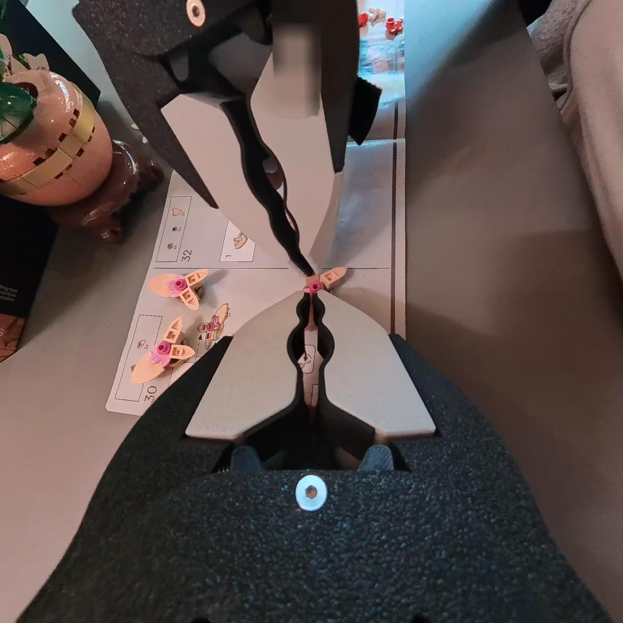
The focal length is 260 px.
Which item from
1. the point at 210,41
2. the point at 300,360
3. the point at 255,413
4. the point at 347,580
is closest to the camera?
the point at 347,580

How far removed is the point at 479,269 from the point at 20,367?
308 mm

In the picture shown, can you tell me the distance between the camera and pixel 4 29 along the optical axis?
191 mm

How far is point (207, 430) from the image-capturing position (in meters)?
0.07

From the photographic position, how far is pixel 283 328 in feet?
0.32

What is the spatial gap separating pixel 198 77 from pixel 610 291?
209 mm

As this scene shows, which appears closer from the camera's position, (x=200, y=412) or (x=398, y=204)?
(x=200, y=412)

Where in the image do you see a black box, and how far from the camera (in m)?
(20, 236), 0.194 m

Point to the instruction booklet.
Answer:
[256, 293]

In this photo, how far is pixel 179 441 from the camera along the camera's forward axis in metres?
0.06

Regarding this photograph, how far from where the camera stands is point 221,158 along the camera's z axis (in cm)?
10.8

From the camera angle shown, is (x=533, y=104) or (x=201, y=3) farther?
(x=533, y=104)

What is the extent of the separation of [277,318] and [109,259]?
6.87 inches

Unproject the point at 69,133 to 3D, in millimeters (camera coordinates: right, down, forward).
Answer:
(-137, -100, 148)

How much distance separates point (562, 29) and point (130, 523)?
31.8 cm

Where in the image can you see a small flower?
(314, 286)

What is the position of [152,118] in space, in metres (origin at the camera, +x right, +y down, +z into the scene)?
(-0.063, -0.077, 0.104)

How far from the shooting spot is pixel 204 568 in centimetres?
4.1

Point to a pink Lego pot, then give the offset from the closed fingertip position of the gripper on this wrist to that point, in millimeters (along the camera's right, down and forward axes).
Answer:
(50, 135), offset (-142, -87, -2)

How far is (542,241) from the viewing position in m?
0.14

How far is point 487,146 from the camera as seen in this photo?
166 mm
